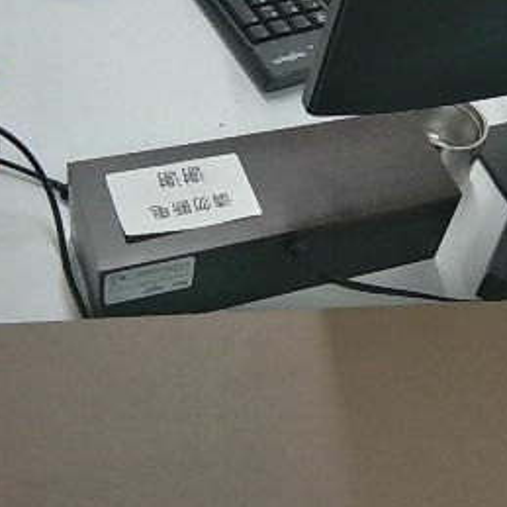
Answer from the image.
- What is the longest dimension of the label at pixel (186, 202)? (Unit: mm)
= 80
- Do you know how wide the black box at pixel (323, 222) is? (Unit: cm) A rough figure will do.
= 10
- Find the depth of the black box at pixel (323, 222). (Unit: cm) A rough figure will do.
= 53
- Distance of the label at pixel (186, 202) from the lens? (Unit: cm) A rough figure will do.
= 52
